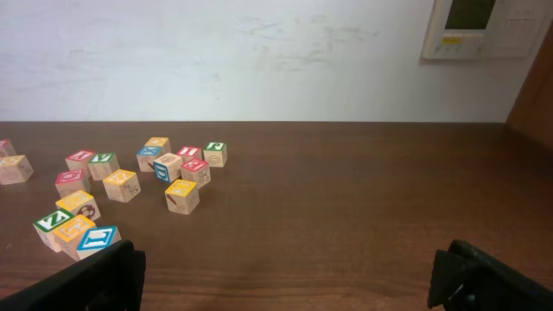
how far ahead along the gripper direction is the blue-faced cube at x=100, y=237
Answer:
15.0 centimetres
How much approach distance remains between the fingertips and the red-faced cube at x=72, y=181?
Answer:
24.5 centimetres
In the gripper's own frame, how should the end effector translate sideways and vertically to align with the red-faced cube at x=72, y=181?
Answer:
26.8 centimetres left; 11.3 centimetres down
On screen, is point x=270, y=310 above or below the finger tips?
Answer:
below
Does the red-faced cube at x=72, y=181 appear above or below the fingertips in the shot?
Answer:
above
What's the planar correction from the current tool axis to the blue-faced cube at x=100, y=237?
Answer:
17.8 centimetres left; 12.3 centimetres down
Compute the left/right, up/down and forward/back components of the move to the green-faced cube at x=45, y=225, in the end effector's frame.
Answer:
24.6 centimetres left; 12.1 centimetres down; 16.6 centimetres forward
